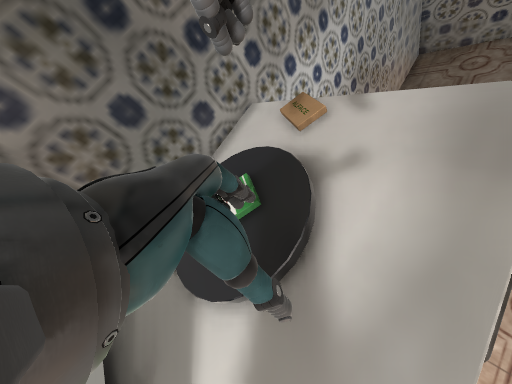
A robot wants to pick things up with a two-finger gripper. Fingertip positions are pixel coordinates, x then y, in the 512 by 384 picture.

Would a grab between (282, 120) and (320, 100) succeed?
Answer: Yes

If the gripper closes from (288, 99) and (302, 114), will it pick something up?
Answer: No

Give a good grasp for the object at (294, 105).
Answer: [[285, 125], [320, 98]]

